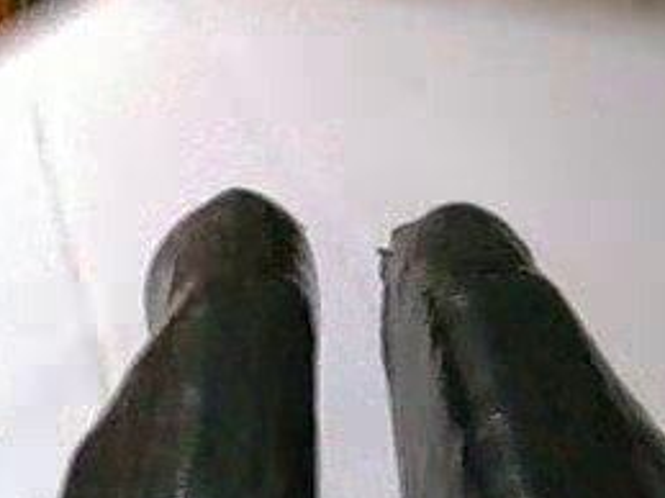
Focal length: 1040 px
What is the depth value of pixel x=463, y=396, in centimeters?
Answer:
~7.0 centimeters
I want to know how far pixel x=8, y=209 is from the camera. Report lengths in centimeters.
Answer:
~47.1 centimeters
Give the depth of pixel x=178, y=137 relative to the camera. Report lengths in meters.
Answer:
~0.547 meters
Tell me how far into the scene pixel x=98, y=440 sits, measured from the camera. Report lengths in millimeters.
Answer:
~69 millimeters
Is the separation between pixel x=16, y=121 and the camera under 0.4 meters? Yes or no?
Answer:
no
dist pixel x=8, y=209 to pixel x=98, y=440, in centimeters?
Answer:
~42.5 centimeters
